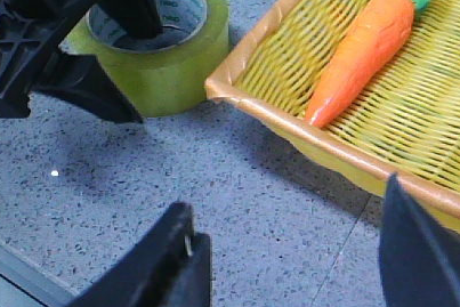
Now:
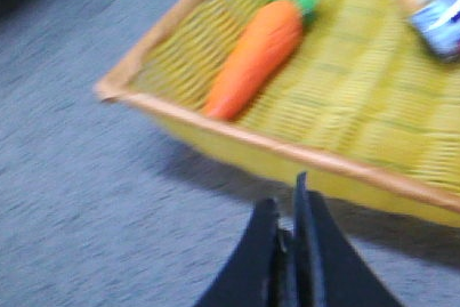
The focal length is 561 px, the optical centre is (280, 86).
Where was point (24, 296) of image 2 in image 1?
hidden
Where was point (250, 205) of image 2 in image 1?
[347, 216]
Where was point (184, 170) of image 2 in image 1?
[283, 166]
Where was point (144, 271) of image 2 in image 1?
[240, 271]
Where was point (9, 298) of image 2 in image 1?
hidden
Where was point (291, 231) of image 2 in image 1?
on the gripper
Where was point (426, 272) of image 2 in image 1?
out of view
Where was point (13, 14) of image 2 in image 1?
out of view
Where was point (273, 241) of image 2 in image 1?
on the gripper
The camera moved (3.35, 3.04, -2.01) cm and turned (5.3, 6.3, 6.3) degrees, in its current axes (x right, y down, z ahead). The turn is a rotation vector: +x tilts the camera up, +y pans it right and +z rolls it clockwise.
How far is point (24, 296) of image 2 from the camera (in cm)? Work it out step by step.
Same point in image 1: hidden, so can't triangulate
Depth by eye ≈ 30.5 cm
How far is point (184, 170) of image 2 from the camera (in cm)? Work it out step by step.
Same point in image 1: (283, 166)
Lens distortion: small
With the camera's turn undone = (283, 166) rotated by (-5.3, -6.3, -6.3) degrees = (233, 223)
Disparity in y = 223 - 170 = 53 px
Pixels from centre = 223 - 86 = 137 px
Depth = (focal length · move down - pixels from centre · move ahead) / disparity = (561 · 3.04 - 137 · (-2.01)) / 53 = (1705.44 - (-275.37)) / 53 = 1980.81 / 53 = 37.4 cm
